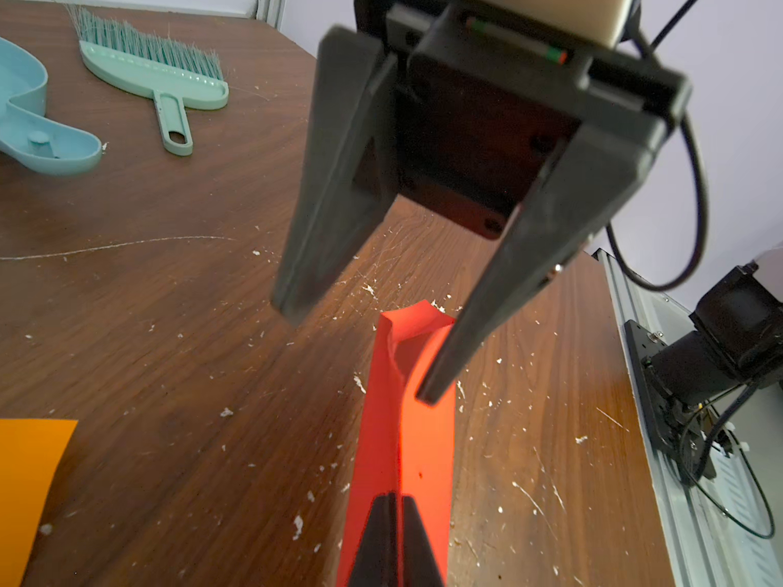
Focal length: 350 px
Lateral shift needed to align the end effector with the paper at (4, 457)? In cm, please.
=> left 14.8
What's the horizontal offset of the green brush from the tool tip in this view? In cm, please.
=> left 22.0
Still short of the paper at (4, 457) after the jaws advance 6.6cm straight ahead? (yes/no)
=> No.
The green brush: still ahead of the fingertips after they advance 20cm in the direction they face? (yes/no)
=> Yes.
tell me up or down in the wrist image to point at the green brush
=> up
